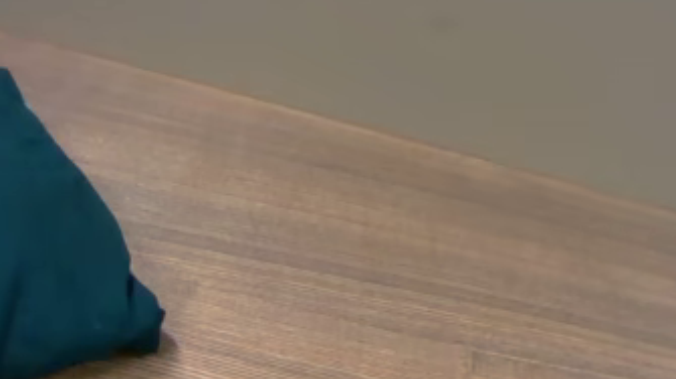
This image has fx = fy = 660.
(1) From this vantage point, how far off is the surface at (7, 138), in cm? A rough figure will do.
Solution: 37
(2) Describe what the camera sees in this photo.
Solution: A wood-grain surface fills most of the view, with its edge running diagonally across the picture. Part of a dark teal fabric item rests on it at the left, and a plain grey-beige area lies beyond the edge.
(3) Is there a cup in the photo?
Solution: No, there is no cup in view.
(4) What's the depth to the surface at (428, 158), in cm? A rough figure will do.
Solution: 59
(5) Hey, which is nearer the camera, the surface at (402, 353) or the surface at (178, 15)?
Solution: surface at (402, 353)
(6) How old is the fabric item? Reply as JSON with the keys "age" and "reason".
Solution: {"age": null, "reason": "The photo doesn't show how old the fabric item is."}
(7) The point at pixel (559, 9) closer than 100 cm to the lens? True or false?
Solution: true
